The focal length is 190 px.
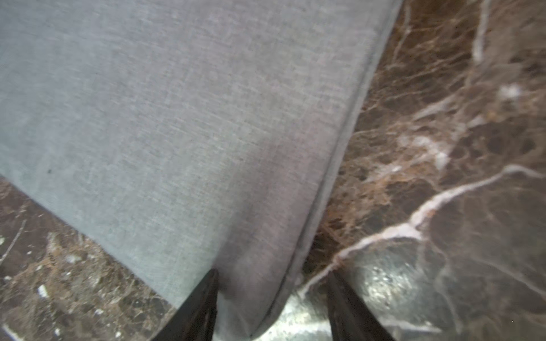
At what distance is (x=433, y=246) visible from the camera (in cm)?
9.9

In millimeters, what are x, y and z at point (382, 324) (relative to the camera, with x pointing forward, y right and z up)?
(102, 60, -77)

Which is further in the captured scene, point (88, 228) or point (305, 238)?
point (88, 228)

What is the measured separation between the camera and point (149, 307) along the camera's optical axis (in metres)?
0.135

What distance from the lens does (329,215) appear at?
111 millimetres

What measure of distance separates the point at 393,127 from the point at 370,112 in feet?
0.047

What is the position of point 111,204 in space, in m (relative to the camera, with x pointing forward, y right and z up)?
(0.125, -0.104, -0.020)

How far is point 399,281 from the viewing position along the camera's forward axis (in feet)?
0.333

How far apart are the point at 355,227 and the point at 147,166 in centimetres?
12.4

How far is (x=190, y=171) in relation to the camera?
0.348ft

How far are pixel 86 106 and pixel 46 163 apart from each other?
0.169 feet

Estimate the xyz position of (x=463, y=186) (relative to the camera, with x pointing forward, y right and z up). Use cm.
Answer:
(9.7, 9.9, -0.7)

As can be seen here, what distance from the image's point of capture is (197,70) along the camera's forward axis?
0.105 metres

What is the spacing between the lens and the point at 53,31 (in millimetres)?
131

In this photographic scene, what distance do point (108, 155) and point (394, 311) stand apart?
0.186 meters

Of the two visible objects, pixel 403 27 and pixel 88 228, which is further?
pixel 88 228

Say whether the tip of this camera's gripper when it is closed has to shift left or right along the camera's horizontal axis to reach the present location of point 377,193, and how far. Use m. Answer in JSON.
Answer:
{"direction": "right", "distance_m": 0.059}

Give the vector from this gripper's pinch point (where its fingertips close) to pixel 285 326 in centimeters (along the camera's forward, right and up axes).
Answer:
(1.8, 0.8, -3.6)

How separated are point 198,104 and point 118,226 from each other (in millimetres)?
94

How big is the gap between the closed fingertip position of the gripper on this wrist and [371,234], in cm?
5.9

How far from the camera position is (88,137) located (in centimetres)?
12.2

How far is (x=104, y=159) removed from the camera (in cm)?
12.0

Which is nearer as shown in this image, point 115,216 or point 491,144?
point 491,144

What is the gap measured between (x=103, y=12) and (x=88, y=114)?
0.063 meters

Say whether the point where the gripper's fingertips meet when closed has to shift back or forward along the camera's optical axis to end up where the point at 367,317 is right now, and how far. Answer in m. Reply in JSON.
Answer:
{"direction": "back", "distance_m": 0.029}
